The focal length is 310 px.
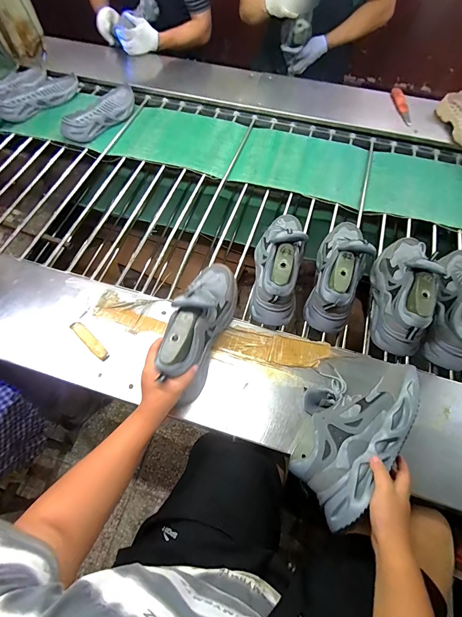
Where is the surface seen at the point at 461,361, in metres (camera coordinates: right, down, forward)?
(0.509, 0.117, 0.681)

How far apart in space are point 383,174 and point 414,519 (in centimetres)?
99.6

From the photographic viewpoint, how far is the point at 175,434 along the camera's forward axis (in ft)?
4.295

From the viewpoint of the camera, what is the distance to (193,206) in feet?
4.682

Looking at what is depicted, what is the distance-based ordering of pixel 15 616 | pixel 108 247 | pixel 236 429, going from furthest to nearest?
pixel 108 247 > pixel 236 429 > pixel 15 616

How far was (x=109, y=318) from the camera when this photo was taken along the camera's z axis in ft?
2.362

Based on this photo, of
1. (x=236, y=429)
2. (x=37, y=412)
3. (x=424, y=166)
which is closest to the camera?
(x=236, y=429)

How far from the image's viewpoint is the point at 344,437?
527 millimetres

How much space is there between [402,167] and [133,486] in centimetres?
156.6

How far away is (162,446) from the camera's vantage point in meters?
1.290

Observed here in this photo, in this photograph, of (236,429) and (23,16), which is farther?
(23,16)

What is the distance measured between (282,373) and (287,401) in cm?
6.0

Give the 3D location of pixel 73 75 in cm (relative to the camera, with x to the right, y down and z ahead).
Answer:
(-63.7, -94.3, 125.1)

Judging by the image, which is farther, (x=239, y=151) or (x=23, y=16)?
(x=23, y=16)

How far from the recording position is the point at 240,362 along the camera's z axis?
0.670m

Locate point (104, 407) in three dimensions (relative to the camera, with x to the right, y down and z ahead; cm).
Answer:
(-55.7, 43.5, 136.3)

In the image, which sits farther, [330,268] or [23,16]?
[23,16]

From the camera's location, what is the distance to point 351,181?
1.018 meters

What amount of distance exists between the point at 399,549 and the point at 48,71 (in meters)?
1.917

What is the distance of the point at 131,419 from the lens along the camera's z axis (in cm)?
52.1

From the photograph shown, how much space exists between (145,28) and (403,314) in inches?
60.75

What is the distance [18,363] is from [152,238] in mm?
778

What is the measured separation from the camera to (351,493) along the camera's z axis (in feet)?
1.550
